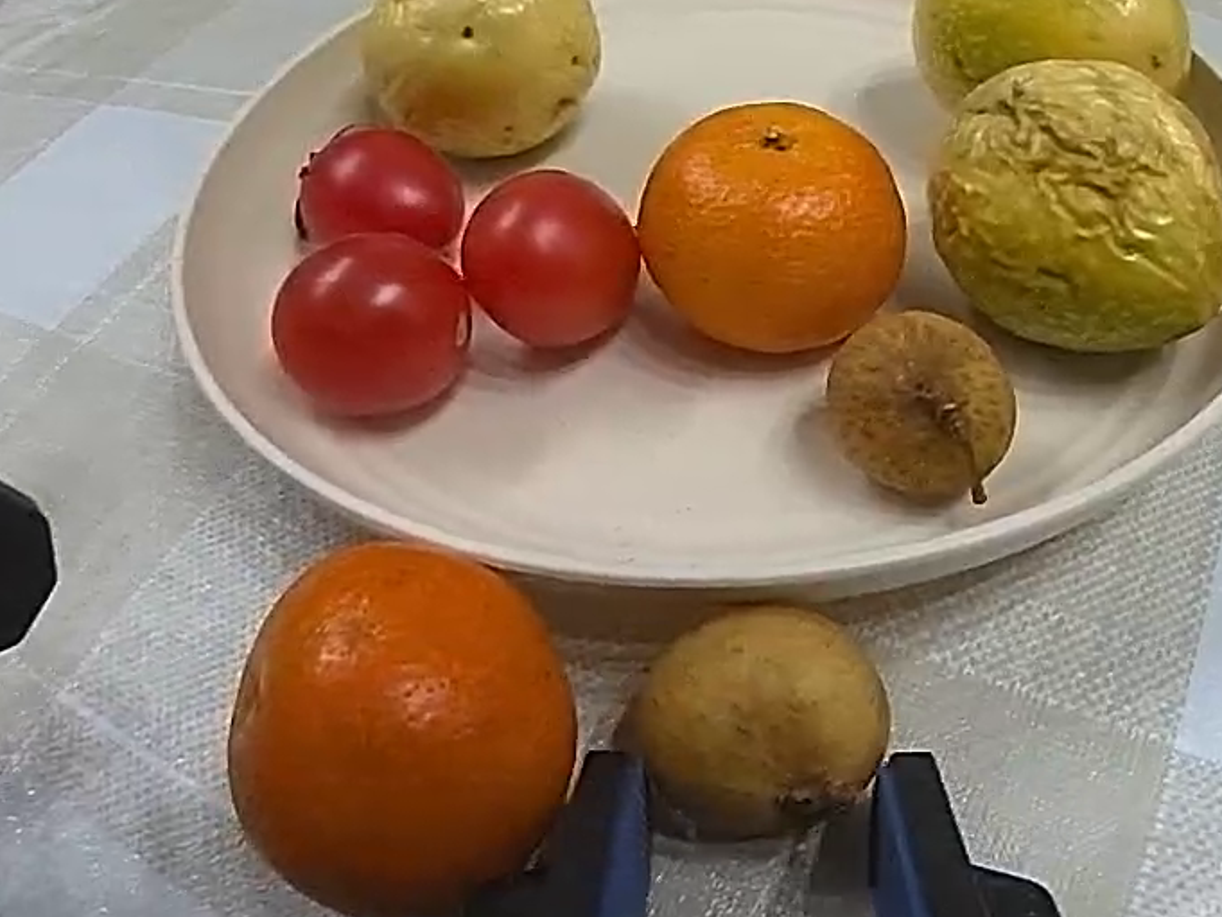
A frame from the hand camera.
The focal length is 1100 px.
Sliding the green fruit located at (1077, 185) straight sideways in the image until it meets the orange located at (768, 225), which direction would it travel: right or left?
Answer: left
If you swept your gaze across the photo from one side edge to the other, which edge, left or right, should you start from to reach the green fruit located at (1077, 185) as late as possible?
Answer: left
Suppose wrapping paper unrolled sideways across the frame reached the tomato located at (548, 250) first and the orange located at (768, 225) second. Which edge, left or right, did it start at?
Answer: left
